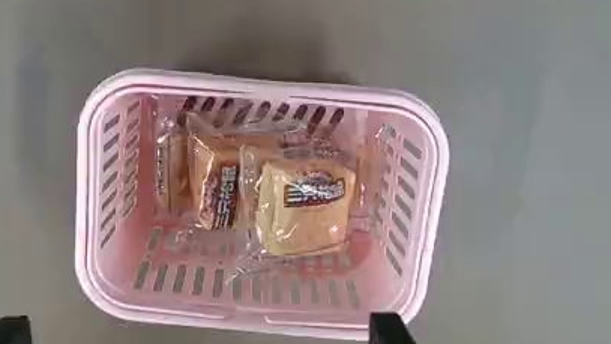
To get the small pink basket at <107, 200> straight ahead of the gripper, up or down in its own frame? It's down.
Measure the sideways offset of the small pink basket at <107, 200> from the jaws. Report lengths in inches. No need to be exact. Close to 4 in left.
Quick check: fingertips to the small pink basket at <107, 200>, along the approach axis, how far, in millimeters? Approx. 315 mm.
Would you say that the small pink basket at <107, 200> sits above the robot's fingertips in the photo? Yes.
